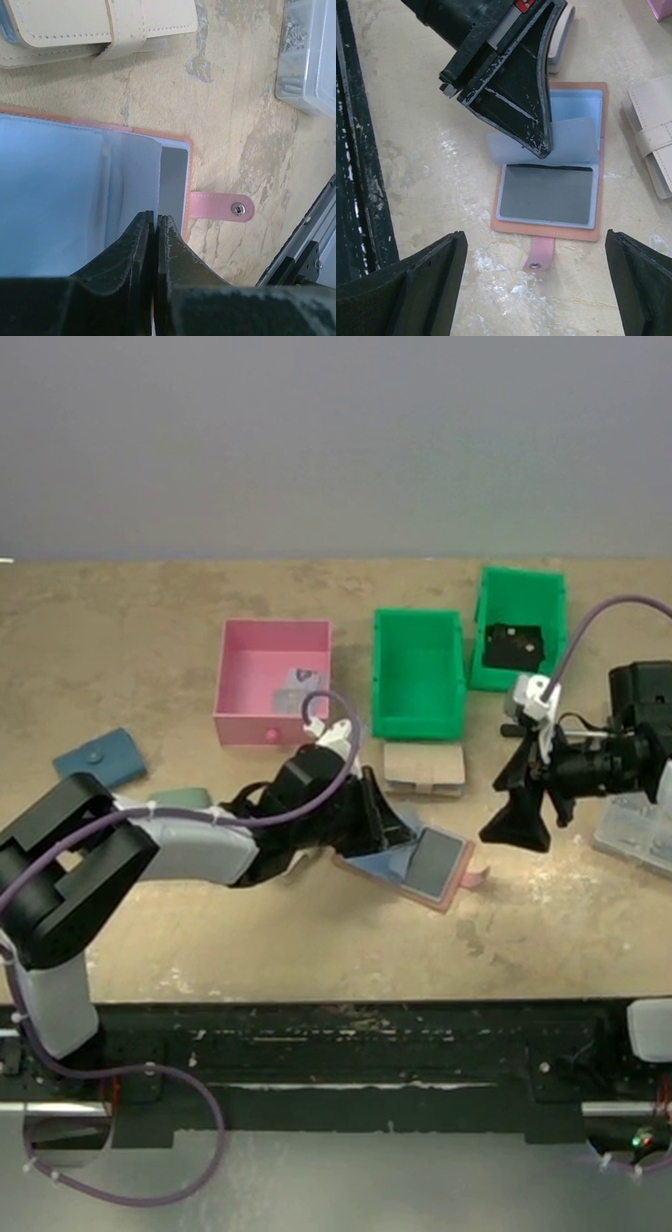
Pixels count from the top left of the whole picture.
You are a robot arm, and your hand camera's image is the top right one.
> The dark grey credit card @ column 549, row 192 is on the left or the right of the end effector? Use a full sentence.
The dark grey credit card @ column 549, row 192 lies to the gripper's right.
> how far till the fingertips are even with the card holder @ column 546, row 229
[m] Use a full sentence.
Along where the gripper points, the separation between its tips and the card holder @ column 546, row 229 is 0.096 meters.
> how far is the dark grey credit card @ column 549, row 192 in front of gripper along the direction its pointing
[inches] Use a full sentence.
The forward distance from the fingertips along the approach axis to the dark grey credit card @ column 549, row 192 is 4.9 inches.
